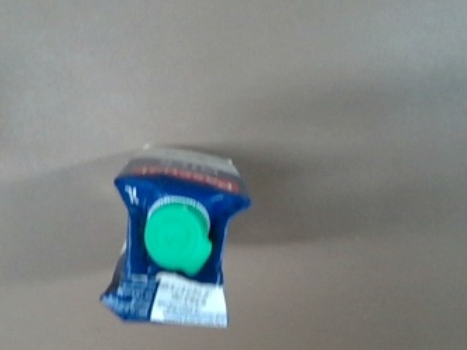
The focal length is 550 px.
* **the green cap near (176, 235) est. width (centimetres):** 3.1
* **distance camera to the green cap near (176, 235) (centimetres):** 26.2
